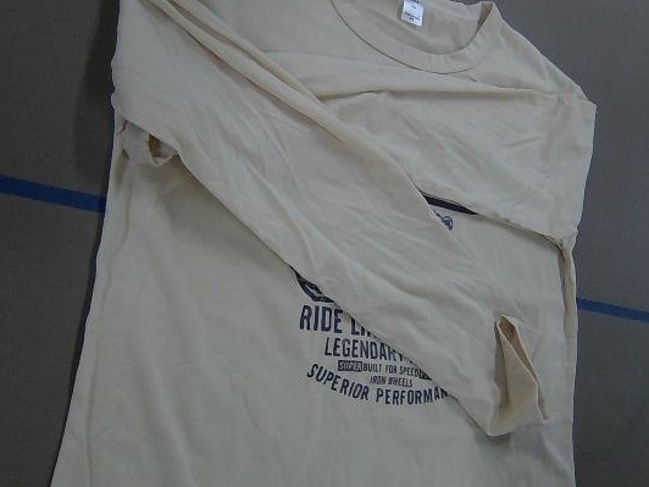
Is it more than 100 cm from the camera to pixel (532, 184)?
Nope

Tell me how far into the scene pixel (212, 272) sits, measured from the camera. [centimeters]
Maybe 36.4 cm.

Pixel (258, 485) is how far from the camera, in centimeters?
Maybe 35.2 cm.

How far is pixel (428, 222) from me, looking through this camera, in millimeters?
Pixel (428, 222) sits about 453 mm away.

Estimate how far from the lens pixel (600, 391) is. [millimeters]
Pixel (600, 391) sits about 513 mm away.

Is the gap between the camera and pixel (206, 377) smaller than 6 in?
Nope

